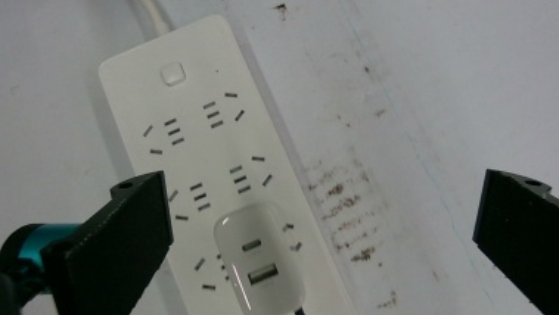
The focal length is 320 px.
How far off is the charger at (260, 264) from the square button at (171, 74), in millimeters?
124
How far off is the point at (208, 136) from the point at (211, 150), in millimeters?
9
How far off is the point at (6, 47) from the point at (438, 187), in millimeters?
318
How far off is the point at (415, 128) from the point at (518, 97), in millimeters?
75
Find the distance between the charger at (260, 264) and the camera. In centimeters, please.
17.8
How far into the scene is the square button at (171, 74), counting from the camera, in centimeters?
19.5
